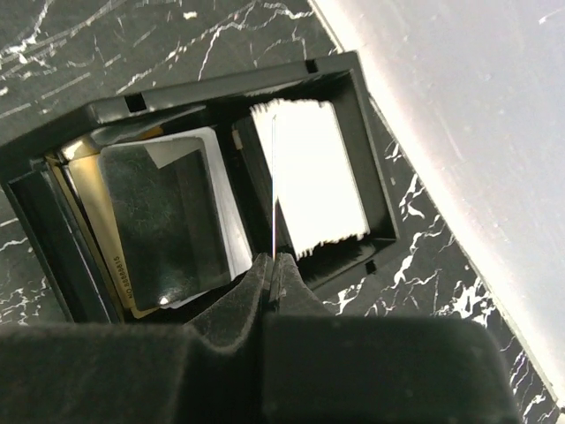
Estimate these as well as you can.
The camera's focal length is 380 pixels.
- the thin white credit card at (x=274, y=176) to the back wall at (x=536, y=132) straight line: 8 inches.
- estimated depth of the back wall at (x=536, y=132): 10 inches.
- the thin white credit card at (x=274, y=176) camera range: 8 inches.
